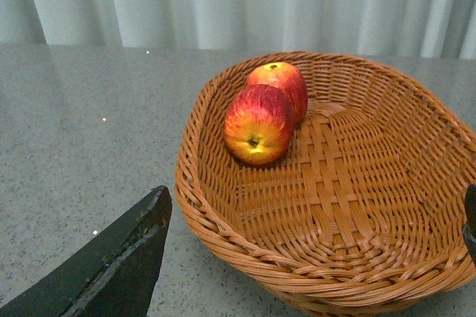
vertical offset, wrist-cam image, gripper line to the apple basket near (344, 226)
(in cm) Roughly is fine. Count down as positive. 14
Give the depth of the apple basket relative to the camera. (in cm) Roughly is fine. 27
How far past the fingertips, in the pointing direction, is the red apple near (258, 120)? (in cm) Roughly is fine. 18
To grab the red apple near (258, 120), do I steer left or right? left
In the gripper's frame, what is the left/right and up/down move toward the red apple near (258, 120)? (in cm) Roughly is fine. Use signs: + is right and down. [-3, 8]
